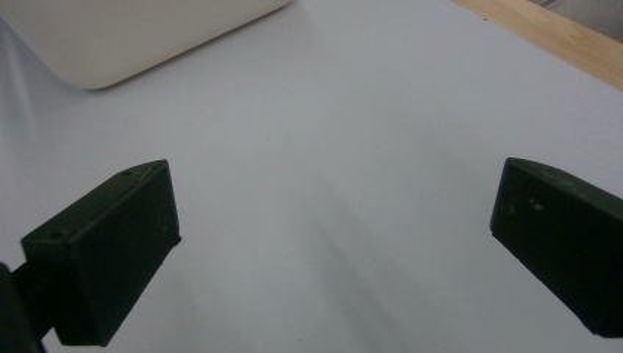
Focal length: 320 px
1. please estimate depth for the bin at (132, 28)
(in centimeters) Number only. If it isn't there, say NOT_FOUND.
24.7
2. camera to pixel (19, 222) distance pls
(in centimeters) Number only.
21.3
